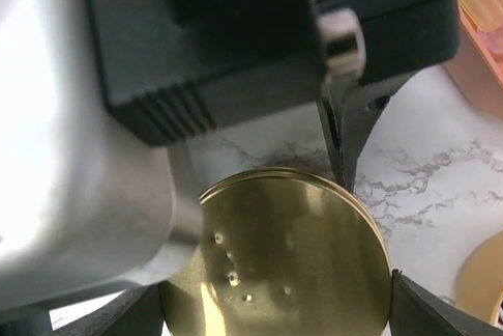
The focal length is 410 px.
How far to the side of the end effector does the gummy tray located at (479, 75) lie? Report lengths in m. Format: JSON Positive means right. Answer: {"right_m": 0.080}
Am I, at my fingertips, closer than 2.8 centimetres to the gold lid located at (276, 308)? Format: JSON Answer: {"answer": true}
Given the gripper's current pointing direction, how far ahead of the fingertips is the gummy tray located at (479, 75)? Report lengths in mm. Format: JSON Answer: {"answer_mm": 62}
